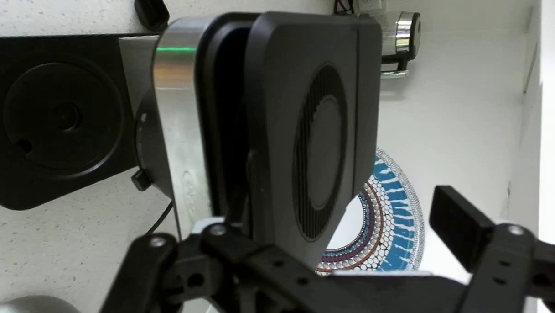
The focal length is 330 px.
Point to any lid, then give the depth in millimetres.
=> (279, 108), 163 mm
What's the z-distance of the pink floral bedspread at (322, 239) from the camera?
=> I can't answer that: there isn't a pink floral bedspread in the photo.
